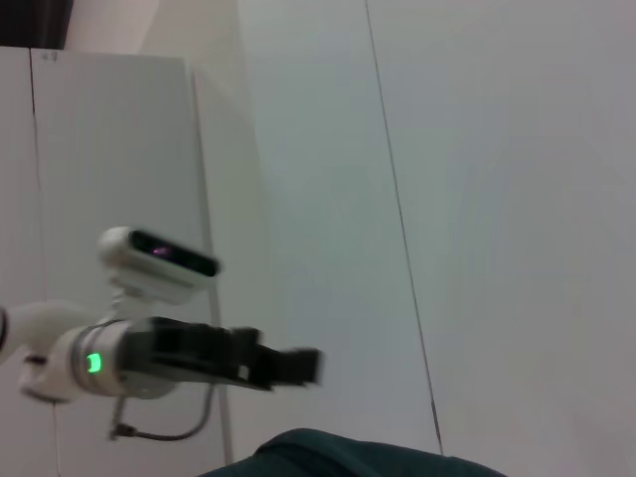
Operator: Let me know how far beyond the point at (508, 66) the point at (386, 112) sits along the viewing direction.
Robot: 17.7 cm
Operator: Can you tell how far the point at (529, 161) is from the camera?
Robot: 58.3 cm
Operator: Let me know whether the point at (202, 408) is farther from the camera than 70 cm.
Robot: Yes
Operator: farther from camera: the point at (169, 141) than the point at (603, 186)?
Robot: Yes
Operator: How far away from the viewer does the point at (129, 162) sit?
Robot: 143.9 cm
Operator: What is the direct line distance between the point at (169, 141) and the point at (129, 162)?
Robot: 10.9 cm
